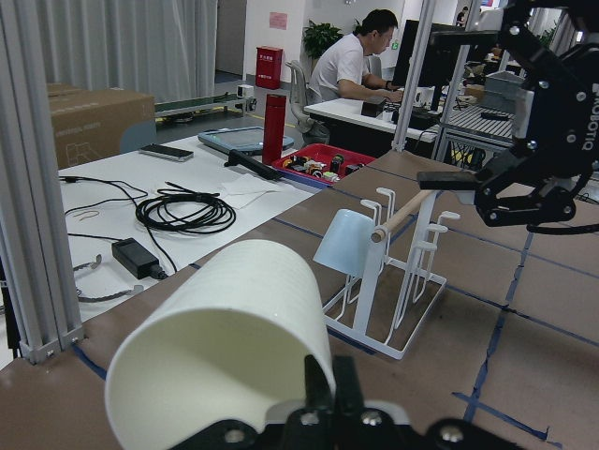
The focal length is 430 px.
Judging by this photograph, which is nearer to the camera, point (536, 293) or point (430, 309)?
point (430, 309)

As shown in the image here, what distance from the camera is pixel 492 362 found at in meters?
0.573

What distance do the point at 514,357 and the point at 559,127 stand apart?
16.49 inches

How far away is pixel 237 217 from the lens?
1.132 meters

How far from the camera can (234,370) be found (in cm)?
19.3

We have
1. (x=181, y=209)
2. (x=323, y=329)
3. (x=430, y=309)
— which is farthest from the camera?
(x=181, y=209)

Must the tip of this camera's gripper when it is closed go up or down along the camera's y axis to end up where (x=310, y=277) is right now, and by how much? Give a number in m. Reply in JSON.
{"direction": "up", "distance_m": 0.035}

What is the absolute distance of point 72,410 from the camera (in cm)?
44.1

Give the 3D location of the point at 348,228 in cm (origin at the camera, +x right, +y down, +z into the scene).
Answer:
(5.7, 0.2, 52.8)

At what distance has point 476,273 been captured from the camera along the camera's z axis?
789mm

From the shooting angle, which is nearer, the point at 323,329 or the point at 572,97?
the point at 323,329

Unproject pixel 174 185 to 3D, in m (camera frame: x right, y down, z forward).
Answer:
(-0.378, -0.124, 1.291)

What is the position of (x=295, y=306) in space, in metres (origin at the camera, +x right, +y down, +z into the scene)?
(-0.002, 0.027, 0.146)

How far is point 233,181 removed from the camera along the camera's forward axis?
1.353 metres

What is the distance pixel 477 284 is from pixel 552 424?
11.54 inches

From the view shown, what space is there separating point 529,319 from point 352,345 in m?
0.302

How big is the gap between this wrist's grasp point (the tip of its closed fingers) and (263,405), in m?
0.038

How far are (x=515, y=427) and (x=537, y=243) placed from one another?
0.526m

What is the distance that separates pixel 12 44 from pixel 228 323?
1.102 ft

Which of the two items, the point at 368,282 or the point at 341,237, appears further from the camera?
the point at 341,237

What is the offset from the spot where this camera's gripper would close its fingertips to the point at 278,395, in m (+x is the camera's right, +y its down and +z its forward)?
(-0.022, 0.013, 0.022)

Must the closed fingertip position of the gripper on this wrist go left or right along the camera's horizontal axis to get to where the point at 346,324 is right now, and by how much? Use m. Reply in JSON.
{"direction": "right", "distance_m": 0.048}

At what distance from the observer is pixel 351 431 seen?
0.113m

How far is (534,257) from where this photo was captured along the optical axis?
85.2 cm

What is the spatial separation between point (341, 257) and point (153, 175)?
3.316 feet

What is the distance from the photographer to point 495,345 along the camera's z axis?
60.7 centimetres

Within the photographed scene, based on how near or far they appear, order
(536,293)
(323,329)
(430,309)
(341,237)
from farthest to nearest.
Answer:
(536,293) → (430,309) → (341,237) → (323,329)
